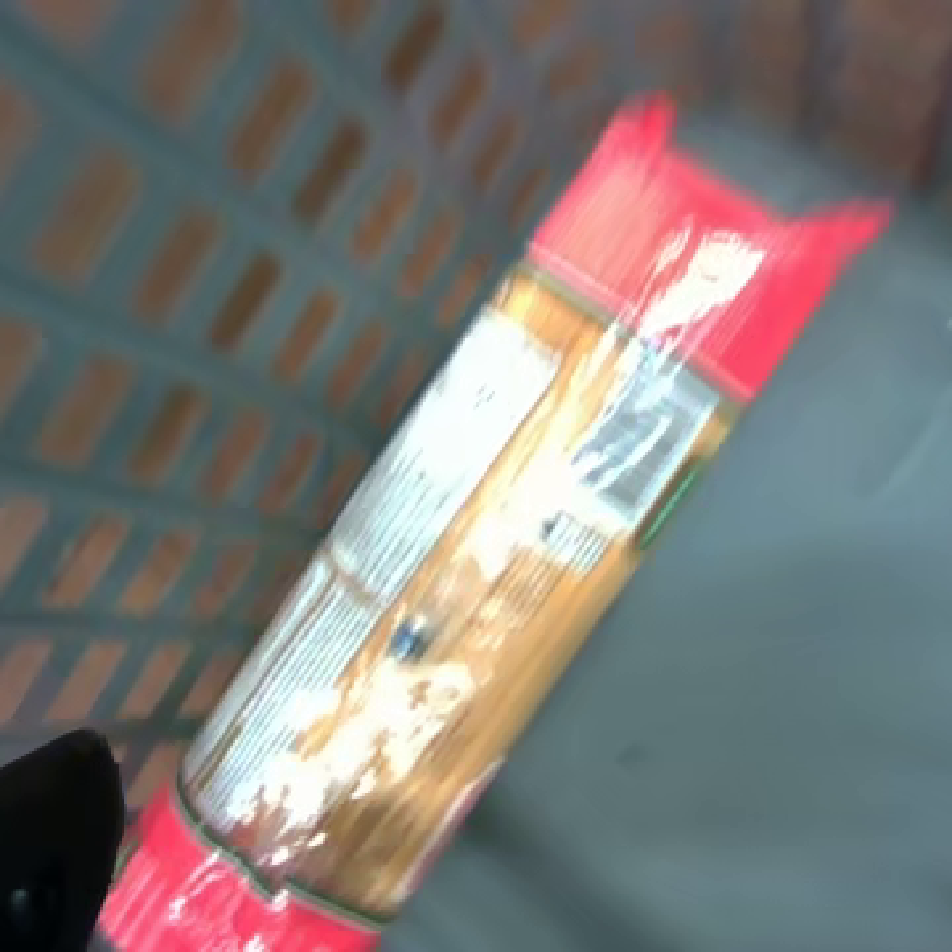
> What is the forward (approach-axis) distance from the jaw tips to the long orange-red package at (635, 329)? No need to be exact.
15 cm
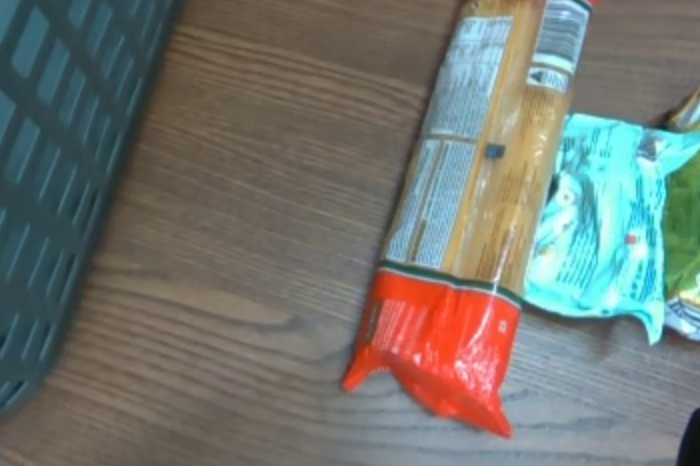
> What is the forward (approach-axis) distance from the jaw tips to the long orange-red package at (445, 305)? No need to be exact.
20 cm
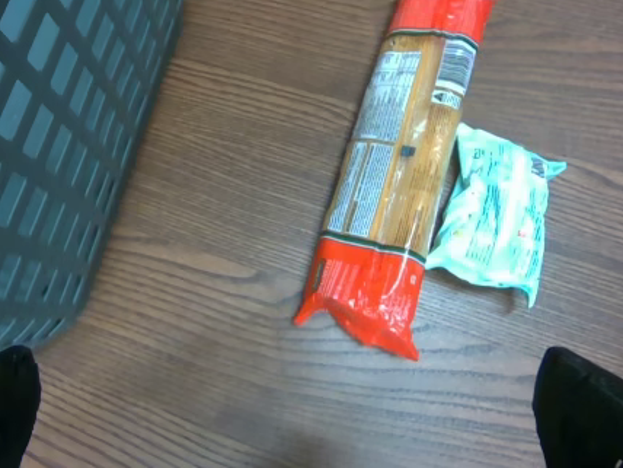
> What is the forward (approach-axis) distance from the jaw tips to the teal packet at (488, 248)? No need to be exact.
22 cm
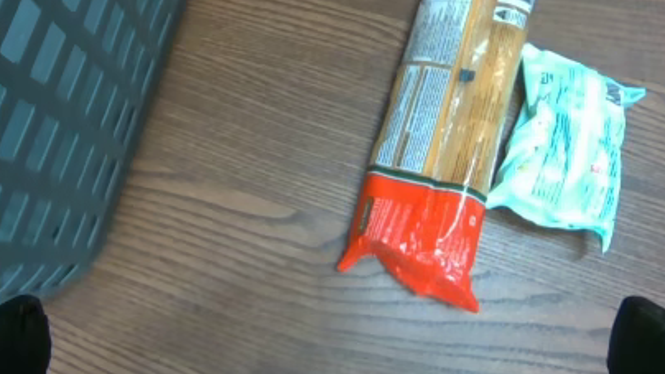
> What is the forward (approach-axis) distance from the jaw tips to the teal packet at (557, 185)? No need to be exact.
22 cm
